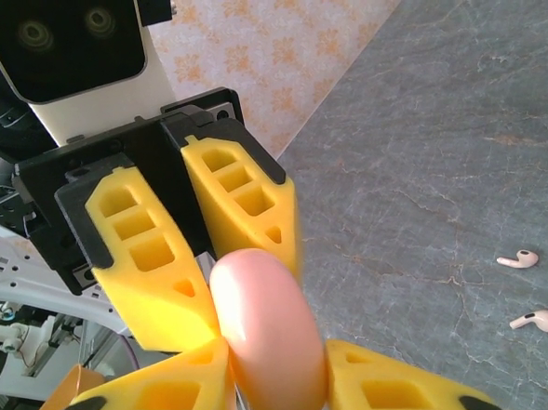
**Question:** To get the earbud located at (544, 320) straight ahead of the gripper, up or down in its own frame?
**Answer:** down

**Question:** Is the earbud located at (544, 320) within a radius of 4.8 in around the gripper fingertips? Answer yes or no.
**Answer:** no

